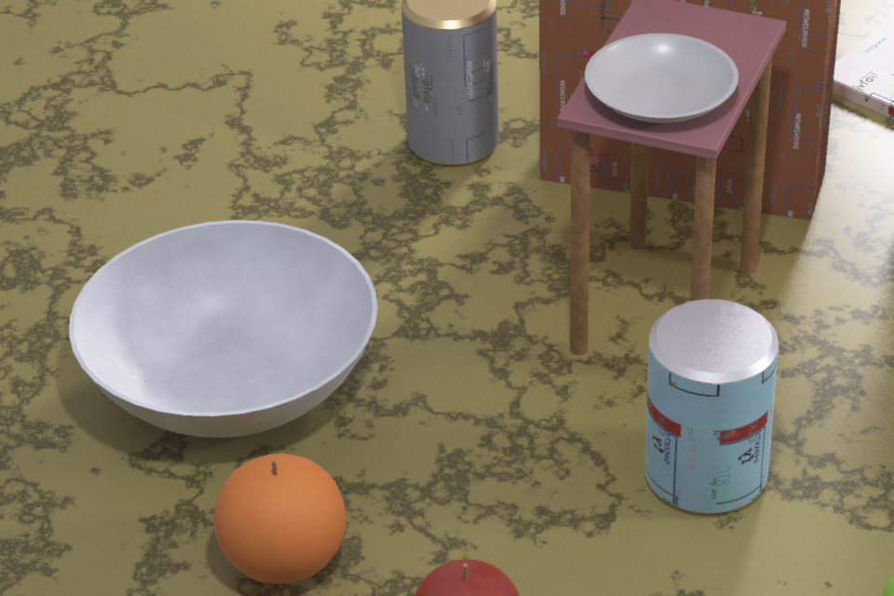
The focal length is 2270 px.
What's the range from the camera to the can at (451, 79)? Answer in a sentence.
Answer:
Measured from the camera, the can at (451, 79) is 158 centimeters away.
Tell me the distance from the camera to the bowl at (661, 77). Answer in a sentence.
Answer:
The camera sees the bowl at (661, 77) at a depth of 136 centimeters.
Need to know the nearer one: the spot at (140, 289) or the spot at (155, 4). Answer in a sentence.
Answer:
Of the spot at (140, 289) and the spot at (155, 4), the camera is closer to the spot at (140, 289).
Quick check: how far is the can at (451, 79) from the bowl at (661, 77)? Answer in a sentence.
Answer:
The distance separating the can at (451, 79) and the bowl at (661, 77) is roughly 25 centimeters.
What's the distance between the spot at (140, 289) and the spot at (155, 4)? Reply in plain English.
Answer:
Straight-line distance, the spot at (140, 289) to the spot at (155, 4): 41 centimeters.
So which is further, the spot at (243, 6) or the spot at (729, 146)? Answer in a sentence.
Answer:
In this photo, of the spot at (243, 6) and the spot at (729, 146), the more distant one is the spot at (243, 6).
Work out how far the spot at (240, 275) is from the camera's viewpoint. Answer in a sentence.
Answer:
In this image, the depth of the spot at (240, 275) is roughly 149 centimeters.
